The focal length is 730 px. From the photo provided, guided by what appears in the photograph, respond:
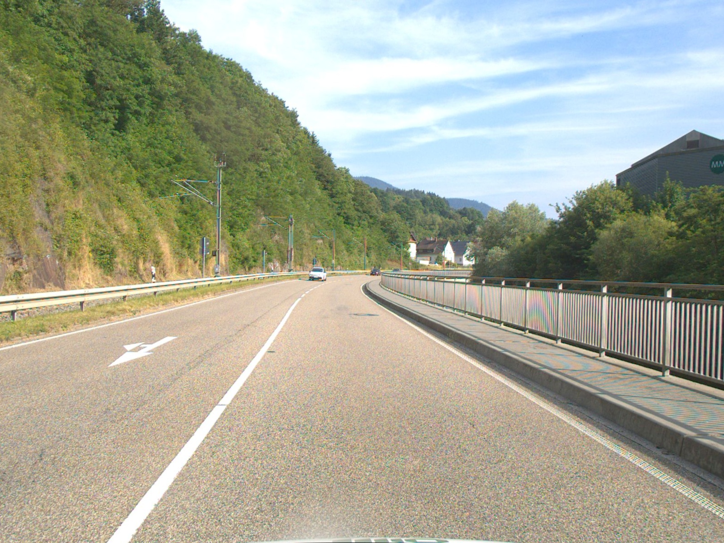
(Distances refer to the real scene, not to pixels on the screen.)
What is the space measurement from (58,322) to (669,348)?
504 inches

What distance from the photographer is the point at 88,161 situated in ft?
181

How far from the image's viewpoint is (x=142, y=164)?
236 ft

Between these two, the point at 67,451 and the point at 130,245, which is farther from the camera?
the point at 130,245

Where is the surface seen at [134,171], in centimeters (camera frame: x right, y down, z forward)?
(-1951, -814, 6232)

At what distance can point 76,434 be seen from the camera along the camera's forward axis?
6557mm

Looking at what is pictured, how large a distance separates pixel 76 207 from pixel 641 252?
44.6m

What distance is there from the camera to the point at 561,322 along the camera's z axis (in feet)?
47.3

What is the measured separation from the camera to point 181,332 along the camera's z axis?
16.9 meters

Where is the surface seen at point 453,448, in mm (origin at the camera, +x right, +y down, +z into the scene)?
(786, 1450, 6316)

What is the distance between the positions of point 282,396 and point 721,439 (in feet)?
15.5

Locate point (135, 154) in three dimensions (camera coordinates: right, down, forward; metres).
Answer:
(-19.53, -9.59, 62.47)

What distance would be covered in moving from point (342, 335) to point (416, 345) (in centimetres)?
260

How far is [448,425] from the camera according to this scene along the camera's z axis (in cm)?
723

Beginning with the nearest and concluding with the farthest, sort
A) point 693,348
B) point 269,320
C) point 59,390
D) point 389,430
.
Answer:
point 389,430
point 59,390
point 693,348
point 269,320

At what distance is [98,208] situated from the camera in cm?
5074

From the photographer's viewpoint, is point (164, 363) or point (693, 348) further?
point (164, 363)

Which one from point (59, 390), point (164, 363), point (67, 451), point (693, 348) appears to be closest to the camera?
point (67, 451)

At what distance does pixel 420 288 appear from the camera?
115 feet

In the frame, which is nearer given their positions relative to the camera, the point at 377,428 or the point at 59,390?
the point at 377,428

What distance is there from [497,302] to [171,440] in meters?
14.2

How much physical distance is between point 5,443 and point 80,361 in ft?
17.8

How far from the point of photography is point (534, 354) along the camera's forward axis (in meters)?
12.1
